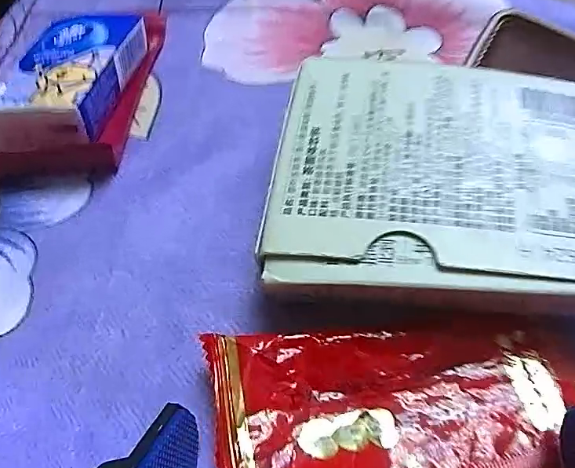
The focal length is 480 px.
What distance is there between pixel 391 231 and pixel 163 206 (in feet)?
0.28

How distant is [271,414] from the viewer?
0.355 ft

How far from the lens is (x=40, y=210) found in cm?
16.3

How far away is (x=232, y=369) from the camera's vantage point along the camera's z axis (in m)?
0.12

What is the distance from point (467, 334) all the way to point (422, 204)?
38 millimetres

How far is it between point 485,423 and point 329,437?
0.04m

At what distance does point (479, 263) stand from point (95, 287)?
0.365 feet

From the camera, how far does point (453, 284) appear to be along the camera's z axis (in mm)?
103

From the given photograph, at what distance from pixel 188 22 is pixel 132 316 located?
0.17 m

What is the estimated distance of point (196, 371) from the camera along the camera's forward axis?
12.5 cm

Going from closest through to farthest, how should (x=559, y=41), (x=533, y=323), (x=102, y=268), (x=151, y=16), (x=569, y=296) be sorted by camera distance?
(x=569, y=296), (x=533, y=323), (x=102, y=268), (x=559, y=41), (x=151, y=16)

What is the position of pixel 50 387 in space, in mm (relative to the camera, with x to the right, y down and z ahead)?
(-70, 41, 122)

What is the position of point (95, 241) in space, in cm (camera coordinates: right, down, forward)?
(-6.5, 0.1, 15.3)

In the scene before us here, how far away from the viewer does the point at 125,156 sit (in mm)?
178

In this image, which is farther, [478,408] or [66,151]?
[66,151]

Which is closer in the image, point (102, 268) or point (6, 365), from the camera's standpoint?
point (6, 365)

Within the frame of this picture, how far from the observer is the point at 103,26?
7.52 inches

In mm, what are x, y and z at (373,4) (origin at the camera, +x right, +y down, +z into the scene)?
(40, -122, 231)

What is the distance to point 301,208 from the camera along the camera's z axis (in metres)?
0.11

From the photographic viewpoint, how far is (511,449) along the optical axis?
0.10 m

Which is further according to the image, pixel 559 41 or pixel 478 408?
pixel 559 41

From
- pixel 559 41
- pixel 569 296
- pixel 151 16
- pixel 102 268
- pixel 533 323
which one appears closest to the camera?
pixel 569 296

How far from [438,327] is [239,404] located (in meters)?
0.06
